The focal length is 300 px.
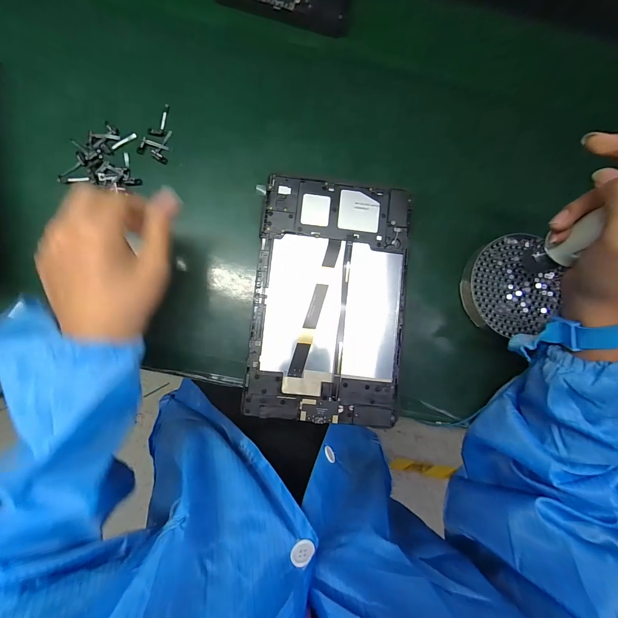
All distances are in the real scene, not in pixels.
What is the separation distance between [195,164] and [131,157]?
68 mm

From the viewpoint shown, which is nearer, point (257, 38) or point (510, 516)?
point (510, 516)

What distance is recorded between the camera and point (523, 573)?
24.9 cm

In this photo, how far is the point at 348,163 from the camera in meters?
0.347

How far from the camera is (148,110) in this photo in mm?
326

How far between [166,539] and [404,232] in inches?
12.76

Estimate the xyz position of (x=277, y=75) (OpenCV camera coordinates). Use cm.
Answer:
(-3.5, -25.9, 33.2)

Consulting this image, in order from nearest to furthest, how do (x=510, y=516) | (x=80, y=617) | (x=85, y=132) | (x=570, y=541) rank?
(x=80, y=617) < (x=570, y=541) < (x=510, y=516) < (x=85, y=132)

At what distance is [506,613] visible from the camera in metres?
0.229

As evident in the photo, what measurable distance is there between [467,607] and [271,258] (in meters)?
0.328

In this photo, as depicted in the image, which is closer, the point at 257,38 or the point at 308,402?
the point at 308,402

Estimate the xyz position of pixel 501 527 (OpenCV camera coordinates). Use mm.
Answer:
(178, 202, 277)

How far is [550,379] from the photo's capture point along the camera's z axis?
0.821ft

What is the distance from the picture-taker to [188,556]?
211 mm

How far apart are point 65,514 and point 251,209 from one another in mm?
320

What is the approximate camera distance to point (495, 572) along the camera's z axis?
0.275 meters

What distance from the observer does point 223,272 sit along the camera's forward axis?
323mm

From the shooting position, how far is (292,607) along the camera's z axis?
0.181m

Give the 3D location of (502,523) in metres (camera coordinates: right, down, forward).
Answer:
(0.179, 0.199, 0.278)

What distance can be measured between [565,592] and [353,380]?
0.727ft

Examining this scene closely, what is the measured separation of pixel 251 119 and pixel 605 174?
0.316 metres

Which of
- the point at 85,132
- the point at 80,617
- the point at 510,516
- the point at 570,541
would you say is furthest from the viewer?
the point at 85,132

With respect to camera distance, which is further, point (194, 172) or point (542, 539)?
point (194, 172)
